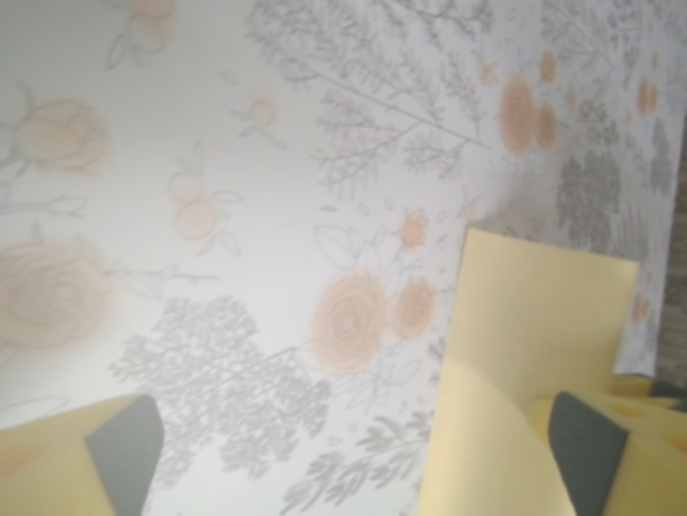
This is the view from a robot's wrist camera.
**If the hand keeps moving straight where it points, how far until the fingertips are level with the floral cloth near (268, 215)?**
roughly 67 mm

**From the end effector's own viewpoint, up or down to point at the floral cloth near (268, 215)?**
up

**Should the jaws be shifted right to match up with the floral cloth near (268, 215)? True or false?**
false

